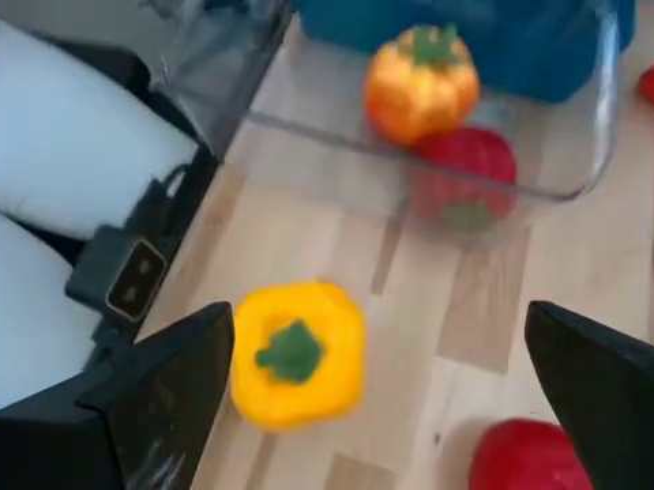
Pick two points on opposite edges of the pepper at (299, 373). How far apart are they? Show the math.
Actual size ≈ 7.0 cm
Endpoints: (299, 282), (299, 426)
Size in the image = 426 - 282 = 144 px
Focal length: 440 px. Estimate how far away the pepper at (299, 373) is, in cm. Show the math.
Depth = focal length · actual size / size in the image = 440 · 7.0 / 144 = 21.4 cm
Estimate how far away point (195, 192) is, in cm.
32.0
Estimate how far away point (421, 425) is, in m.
0.270
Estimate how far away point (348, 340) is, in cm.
21.6
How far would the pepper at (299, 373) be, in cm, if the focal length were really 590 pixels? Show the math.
Depth = focal length · actual size / size in the image = 590 · 7.0 / 144 = 28.7 cm
